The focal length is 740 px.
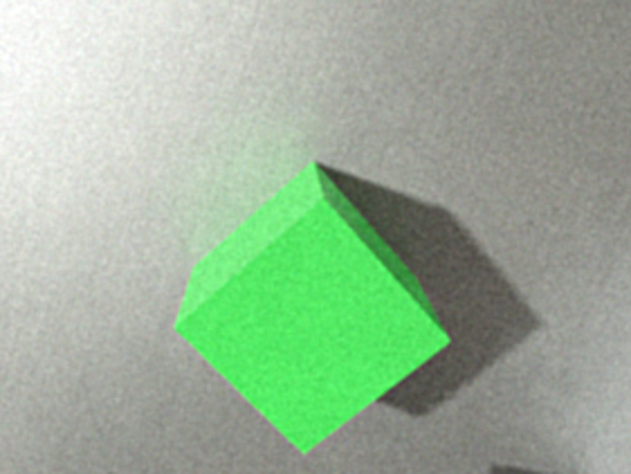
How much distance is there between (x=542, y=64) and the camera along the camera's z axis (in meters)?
0.156

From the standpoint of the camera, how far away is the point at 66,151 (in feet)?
0.508

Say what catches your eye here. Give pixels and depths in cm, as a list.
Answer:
- tray (93,88): 15.2 cm
- block (308,311): 13.0 cm

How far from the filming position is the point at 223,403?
17.2cm

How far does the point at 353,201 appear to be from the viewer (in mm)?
161

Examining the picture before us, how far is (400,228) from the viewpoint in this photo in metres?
0.163

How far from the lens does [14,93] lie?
151mm
